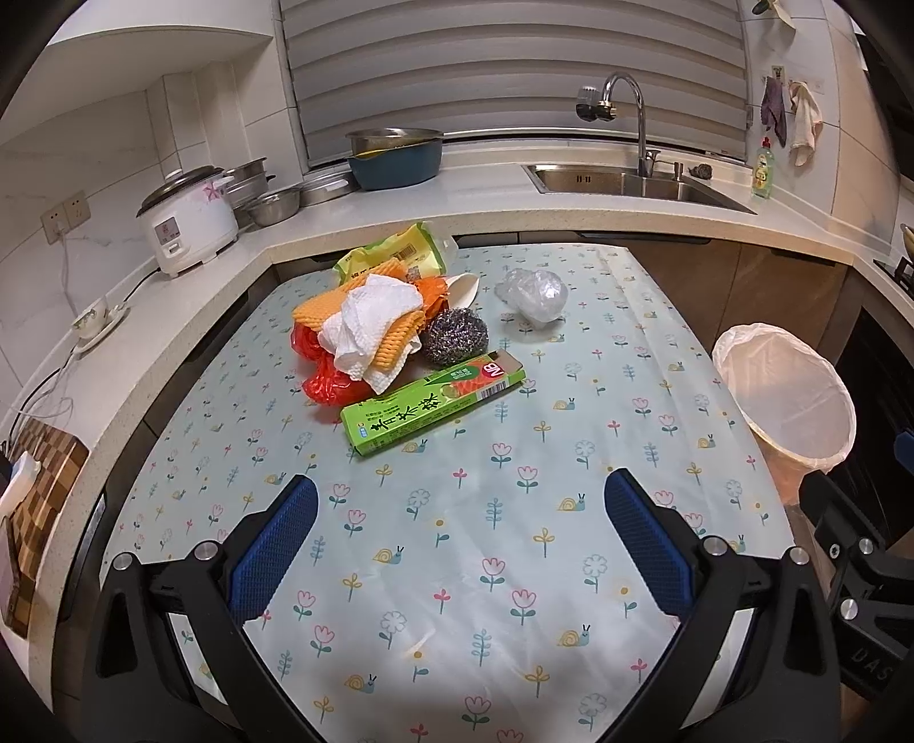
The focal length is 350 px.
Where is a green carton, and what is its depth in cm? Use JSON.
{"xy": [376, 422], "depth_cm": 29.4}
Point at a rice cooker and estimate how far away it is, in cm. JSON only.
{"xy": [188, 223], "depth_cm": 57.2}
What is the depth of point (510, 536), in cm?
22.1
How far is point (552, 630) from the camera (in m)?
0.167
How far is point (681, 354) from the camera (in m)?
0.329
